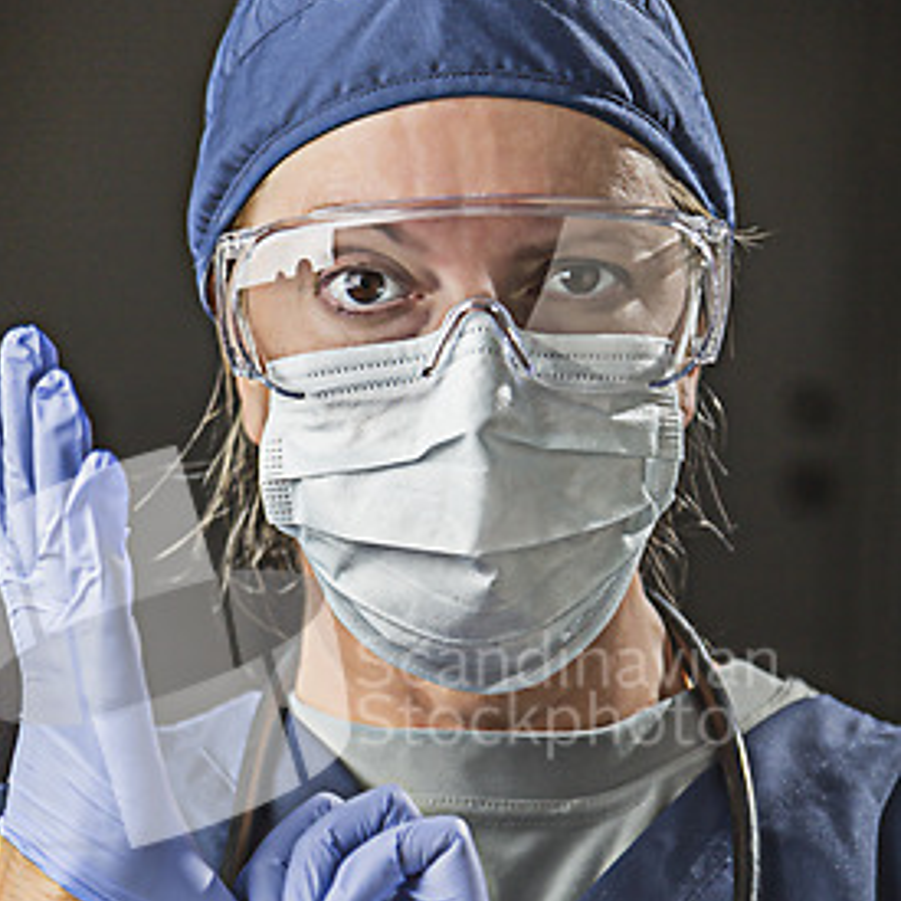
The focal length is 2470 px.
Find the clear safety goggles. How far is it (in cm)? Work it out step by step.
Location: (470, 270)
Edge pixels: (221, 283), (725, 276)
Span in the image = √((725 - 221)² + (283 - 276)²) = 504 px
Real span ≈ 16.2 cm
Distance from the camera = focal length · real span / span in the image = 2470 · 16.2 / 504 = 79.4 cm
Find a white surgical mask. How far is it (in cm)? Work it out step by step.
Location: (473, 493)
Edge pixels: (263, 499), (676, 479)
Span in the image = √((676 - 263)² + (499 - 479)²) = 413 px
Real span ≈ 13.3 cm
Distance from the camera = focal length · real span / span in the image = 2470 · 13.3 / 413 = 79.5 cm
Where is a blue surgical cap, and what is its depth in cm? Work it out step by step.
Location: (447, 24)
Edge pixels: (224, 44), (663, 4)
Span in the image = √((663 - 224)² + (44 - 4)²) = 441 px
Real span ≈ 14.5 cm
Distance from the camera = focal length · real span / span in the image = 2470 · 14.5 / 441 = 81.2 cm
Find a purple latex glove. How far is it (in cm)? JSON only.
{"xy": [83, 670], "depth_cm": 74.3}
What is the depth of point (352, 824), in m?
0.779
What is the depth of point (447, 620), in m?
0.802
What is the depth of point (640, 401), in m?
0.804
